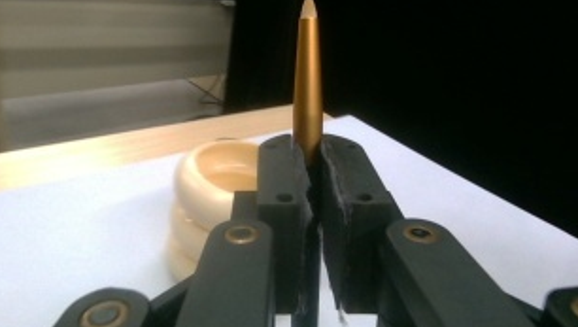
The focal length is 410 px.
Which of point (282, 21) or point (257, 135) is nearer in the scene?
point (257, 135)

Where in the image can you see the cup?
[221, 188]

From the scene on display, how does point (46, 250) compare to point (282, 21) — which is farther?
point (282, 21)

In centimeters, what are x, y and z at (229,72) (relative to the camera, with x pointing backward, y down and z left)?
(-148.9, -33.5, 22.1)

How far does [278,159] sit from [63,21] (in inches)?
61.74

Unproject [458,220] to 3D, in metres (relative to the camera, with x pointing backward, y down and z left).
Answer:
(-0.506, 0.067, -0.202)

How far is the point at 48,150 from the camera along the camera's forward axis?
0.46 m

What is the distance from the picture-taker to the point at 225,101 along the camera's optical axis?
1543 mm

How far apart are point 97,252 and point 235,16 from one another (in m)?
1.19

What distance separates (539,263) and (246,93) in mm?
1255

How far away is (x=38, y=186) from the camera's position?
0.38 m

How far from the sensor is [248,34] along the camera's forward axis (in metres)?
1.43

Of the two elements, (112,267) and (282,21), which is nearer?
(112,267)

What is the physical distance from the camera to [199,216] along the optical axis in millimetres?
277

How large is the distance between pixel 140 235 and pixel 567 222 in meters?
1.03

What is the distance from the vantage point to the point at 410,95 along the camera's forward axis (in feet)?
4.13

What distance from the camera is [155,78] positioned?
5.703 ft

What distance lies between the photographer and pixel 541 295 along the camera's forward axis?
1.368 ft
